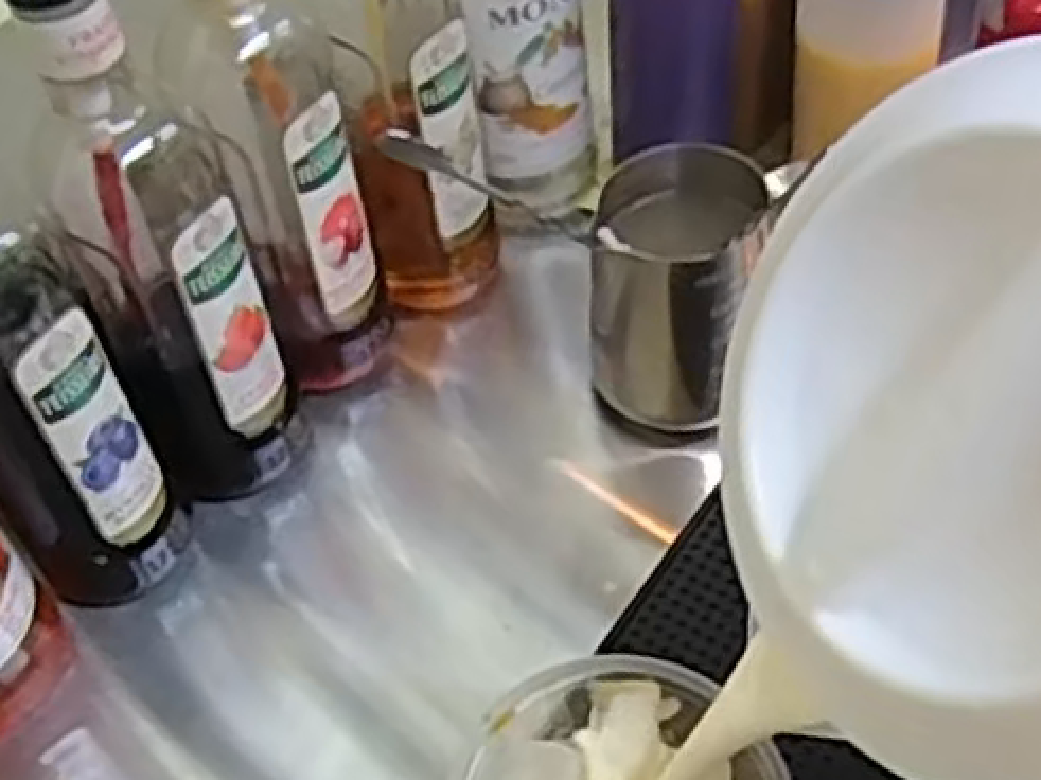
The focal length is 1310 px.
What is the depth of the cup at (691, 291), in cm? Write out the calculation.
Edges: (715, 145), (617, 423)
Physical size ≈ 14.0 cm
Apparent size = sqrt((715 - 617)^2 + (423 - 145)^2) = 295 px
Depth = focal length * physical size / apparent size = 1310 * 14.0 / 295 = 62.2 cm
